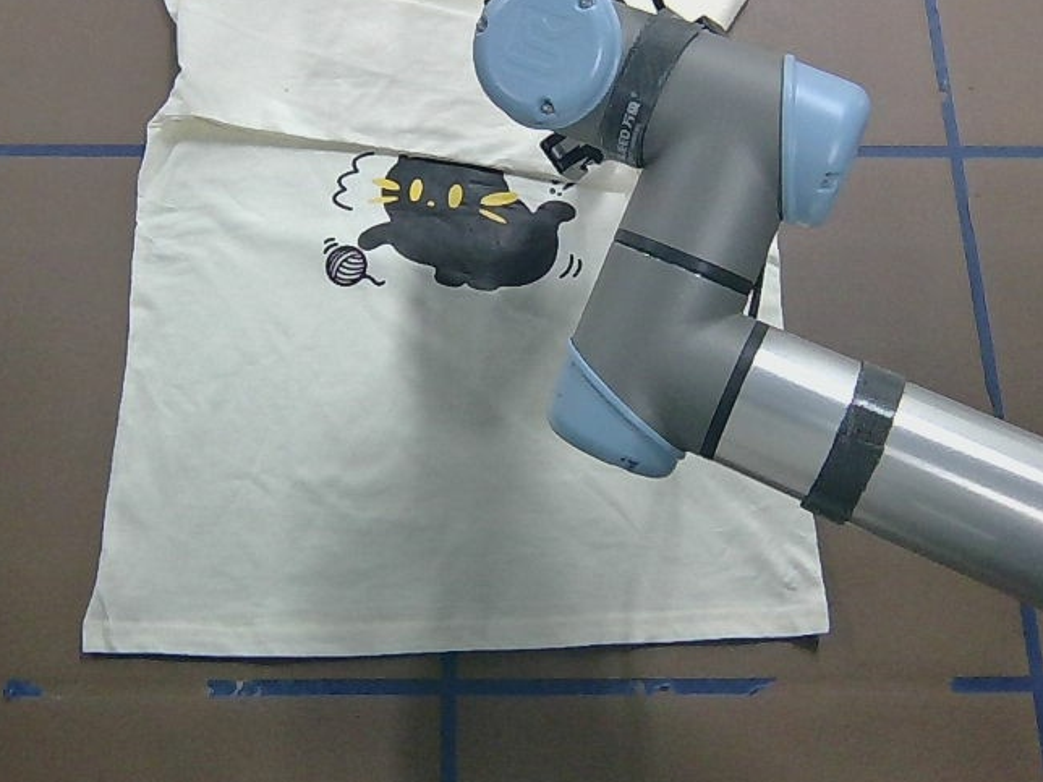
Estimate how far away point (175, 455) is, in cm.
80.8
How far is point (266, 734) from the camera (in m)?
0.74
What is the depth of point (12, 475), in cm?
80.1
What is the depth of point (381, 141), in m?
0.90
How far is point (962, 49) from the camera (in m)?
0.94
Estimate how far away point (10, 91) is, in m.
0.91
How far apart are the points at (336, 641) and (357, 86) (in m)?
0.43
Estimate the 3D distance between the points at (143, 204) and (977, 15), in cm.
69.7
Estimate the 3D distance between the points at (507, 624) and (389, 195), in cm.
33.3
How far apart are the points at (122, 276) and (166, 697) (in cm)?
30.7
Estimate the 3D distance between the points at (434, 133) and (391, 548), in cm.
32.1
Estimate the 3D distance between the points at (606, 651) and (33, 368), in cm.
45.8
